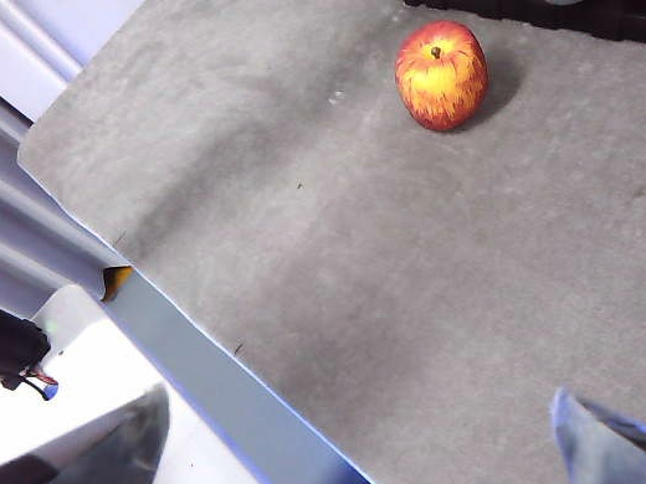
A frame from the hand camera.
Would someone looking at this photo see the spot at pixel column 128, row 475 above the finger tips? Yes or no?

no

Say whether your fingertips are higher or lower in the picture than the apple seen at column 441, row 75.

lower

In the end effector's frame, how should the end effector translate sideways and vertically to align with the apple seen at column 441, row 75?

right by 5.6cm / up by 7.5cm

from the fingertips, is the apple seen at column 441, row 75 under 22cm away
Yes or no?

no

